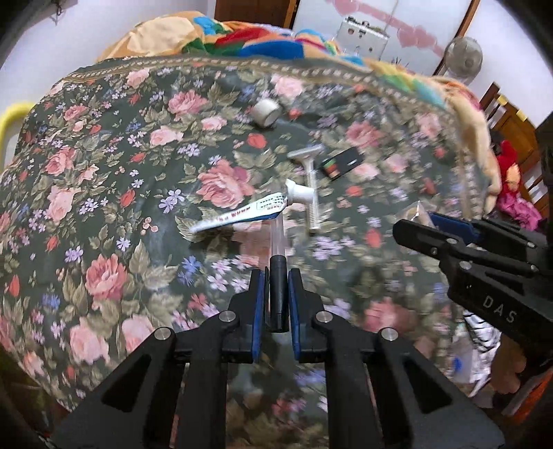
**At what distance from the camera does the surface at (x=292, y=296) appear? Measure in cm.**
9.3 cm

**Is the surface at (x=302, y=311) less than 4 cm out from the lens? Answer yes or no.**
No

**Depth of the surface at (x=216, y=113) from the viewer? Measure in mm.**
266 mm

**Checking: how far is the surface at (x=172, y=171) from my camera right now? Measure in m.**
0.211 m

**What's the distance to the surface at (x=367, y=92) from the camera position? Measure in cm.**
28.5 cm

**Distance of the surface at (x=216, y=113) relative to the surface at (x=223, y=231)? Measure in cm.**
18.6 cm

